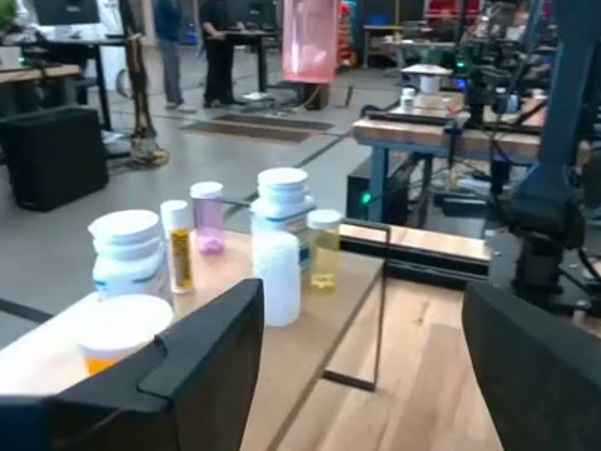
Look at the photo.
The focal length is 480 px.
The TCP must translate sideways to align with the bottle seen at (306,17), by 2.0 cm to the left.
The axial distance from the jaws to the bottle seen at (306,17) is 10.7 cm.
